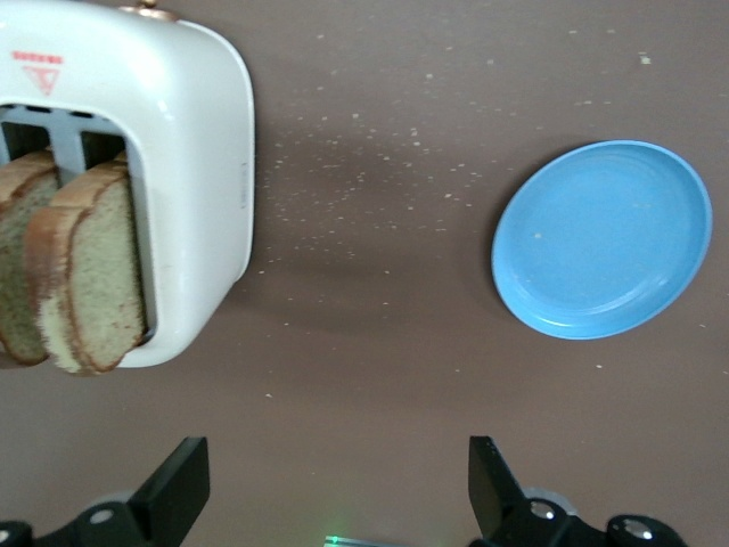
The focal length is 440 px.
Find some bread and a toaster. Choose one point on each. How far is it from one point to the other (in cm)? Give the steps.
Bread: pixel (82, 261), depth ≈ 21.6 cm
Toaster: pixel (103, 82), depth ≈ 22.6 cm
Difference across the image ≈ 9.3 cm
Depth difference = 22.6 - 21.6 = 1.0 cm
Total distance = √(difference across the image² + depth difference²) = √(9.3² + 1.0²) = 9.4 cm
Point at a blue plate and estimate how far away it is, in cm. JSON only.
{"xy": [600, 242], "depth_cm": 42.3}
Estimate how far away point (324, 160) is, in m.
0.401
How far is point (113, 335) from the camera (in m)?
0.253
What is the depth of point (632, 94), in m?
0.375
